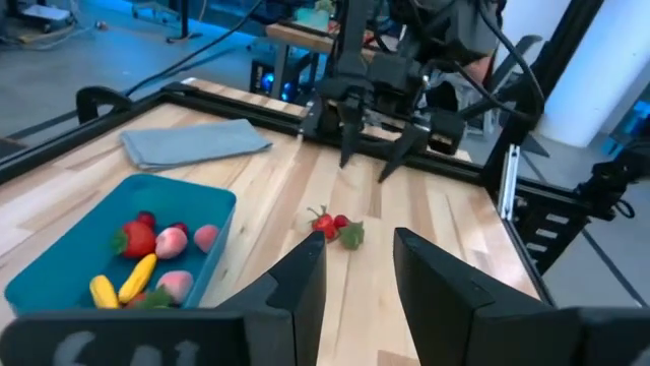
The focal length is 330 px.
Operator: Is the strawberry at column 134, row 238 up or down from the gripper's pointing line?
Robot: down
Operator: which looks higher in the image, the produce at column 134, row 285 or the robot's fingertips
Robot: the robot's fingertips
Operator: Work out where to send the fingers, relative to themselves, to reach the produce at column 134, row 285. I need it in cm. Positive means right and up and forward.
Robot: (-20.0, -14.5, +17.0)
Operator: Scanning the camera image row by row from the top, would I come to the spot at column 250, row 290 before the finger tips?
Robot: no
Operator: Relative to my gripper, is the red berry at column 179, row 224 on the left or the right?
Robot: left
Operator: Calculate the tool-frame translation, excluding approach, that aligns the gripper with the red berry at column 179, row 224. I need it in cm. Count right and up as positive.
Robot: (-19.2, -12.3)
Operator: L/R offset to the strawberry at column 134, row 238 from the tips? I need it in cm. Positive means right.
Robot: -21.8
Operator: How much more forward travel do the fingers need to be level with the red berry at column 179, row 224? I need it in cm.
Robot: 26.0
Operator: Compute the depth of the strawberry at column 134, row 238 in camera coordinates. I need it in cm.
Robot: 34.8
